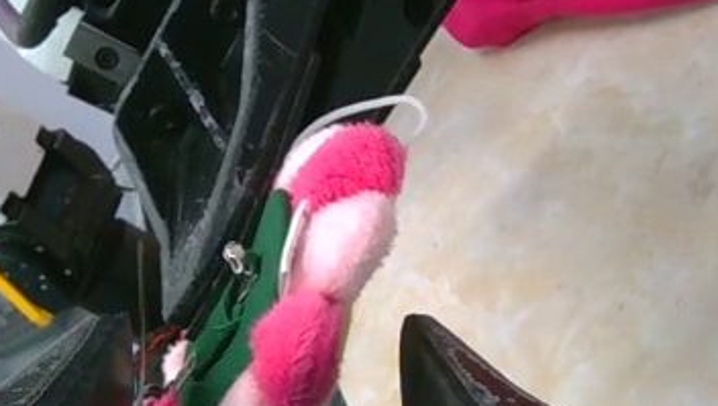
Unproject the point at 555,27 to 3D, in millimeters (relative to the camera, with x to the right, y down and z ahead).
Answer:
(94, -85, 438)

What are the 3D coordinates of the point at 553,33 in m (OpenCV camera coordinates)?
(0.093, -0.081, 0.435)

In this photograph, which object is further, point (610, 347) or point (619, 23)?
point (619, 23)

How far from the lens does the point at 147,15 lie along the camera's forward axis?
21.4 cm

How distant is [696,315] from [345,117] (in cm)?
17.3

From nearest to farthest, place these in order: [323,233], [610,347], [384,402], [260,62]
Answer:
[323,233]
[260,62]
[610,347]
[384,402]

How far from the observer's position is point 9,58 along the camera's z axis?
0.770 metres

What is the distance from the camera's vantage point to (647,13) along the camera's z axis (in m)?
0.393

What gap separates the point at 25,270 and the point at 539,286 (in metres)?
0.296

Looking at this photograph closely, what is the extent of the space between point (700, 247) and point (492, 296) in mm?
91

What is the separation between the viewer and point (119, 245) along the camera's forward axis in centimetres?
53.2

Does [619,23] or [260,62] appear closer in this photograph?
[260,62]

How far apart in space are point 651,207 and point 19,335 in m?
0.616

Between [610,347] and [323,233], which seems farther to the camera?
[610,347]

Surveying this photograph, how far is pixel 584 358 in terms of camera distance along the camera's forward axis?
1.051ft

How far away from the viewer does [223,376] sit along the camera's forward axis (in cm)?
13.4

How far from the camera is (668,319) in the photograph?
11.94 inches

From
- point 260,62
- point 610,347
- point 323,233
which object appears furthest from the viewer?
point 610,347

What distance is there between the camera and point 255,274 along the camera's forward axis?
5.44 inches

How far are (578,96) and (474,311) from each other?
0.106 meters

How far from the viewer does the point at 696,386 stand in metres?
0.283

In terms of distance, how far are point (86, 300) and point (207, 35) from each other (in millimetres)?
363

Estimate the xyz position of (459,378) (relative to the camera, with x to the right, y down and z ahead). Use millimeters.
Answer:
(12, 22, 110)
